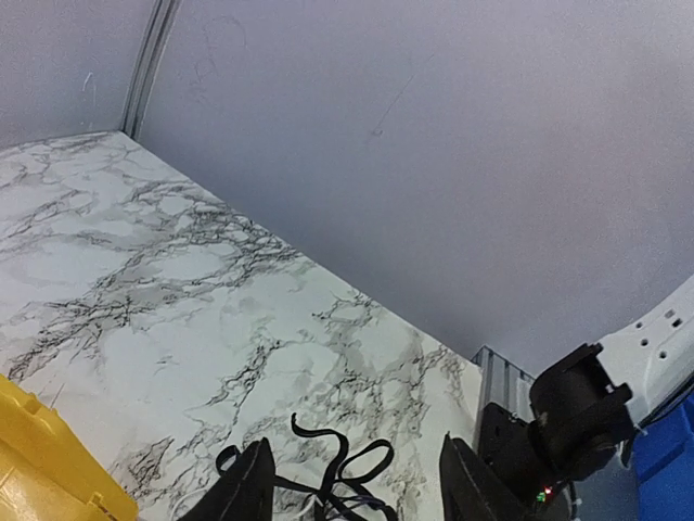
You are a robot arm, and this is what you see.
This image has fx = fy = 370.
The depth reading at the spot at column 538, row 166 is 39.0 cm.
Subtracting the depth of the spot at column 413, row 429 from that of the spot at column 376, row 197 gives 16.9 cm.
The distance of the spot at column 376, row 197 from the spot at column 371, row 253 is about 7.9 cm.
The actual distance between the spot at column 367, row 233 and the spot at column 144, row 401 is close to 35.6 cm.
